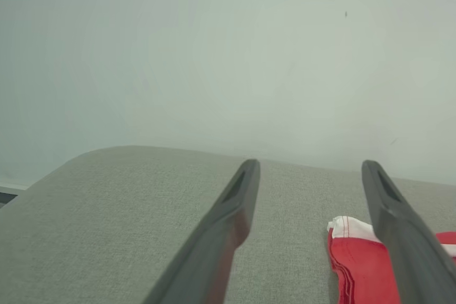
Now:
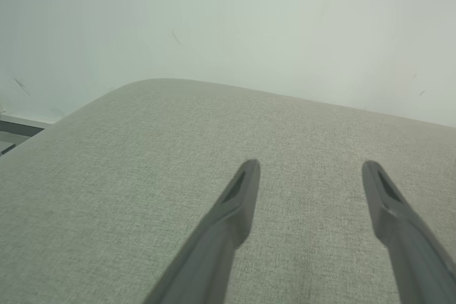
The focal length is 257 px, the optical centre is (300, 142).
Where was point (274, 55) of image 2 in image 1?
[243, 112]
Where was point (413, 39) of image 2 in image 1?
[381, 95]
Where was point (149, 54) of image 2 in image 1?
[107, 113]
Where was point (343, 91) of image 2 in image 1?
[316, 145]
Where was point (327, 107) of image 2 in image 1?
[299, 177]
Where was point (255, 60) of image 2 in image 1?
[223, 118]
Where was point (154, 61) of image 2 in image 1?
[112, 120]
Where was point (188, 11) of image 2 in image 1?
[149, 70]
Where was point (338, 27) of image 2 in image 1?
[307, 85]
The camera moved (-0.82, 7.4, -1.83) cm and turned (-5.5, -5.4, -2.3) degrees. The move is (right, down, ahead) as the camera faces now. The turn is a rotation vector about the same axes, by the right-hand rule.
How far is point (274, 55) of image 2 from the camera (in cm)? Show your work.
In image 1: (243, 112)
Lens distortion: small
With the camera's turn undone = (243, 112) rotated by (5.5, 5.4, 2.3) degrees = (269, 86)
Shift in y = 86 - 55 = 31 px
Pixels from centre = 86 - 142 = -56 px
Depth = (focal length * move down - pixels from centre * move ahead) / shift = (257 * 7.4 - (-56) * (-1.83)) / 31 = (1901.8 - 102.48) / 31 = 1799.32 / 31 = 58.0 cm
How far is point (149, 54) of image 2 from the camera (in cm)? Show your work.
In image 1: (107, 113)
Lens distortion: too large to triangulate
Depth by eye: about 59.0 cm
